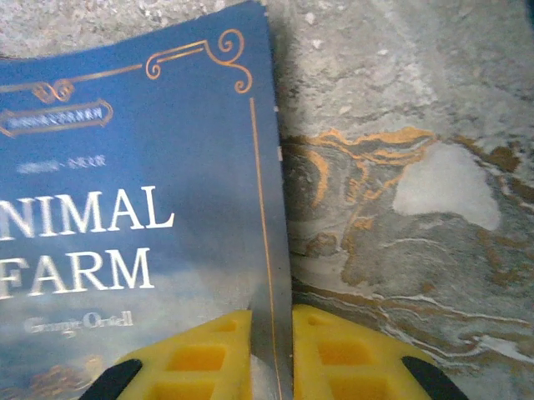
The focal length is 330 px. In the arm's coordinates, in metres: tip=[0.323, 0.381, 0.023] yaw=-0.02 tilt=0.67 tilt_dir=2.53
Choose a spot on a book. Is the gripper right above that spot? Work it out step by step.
Book: at (143, 232)
Spot straight below the gripper: (271, 323)
Gap right in the image ≈ -0.036 m
Gap up in the image ≈ 0.026 m
Image right, in the arm's axes = (cos(yaw), sin(yaw)) = (cos(-0.02), sin(-0.02)) = (1.000, -0.020)
Image up, in the arm's axes = (-sin(yaw), cos(yaw)) = (0.020, 1.000)
Move = gap right × image right + gap up × image up = -0.036 × (1.000, -0.020) + 0.026 × (0.020, 1.000) = (-0.035, 0.027) m
Target = tip + move = (0.323, 0.381) + (-0.035, 0.027) = (0.288, 0.408) m
Length of the move = √((-0.035)² + 0.027²) = 0.044 m
Lined up (within 0.02 m)? 0.044 ≥ 0.02, so no
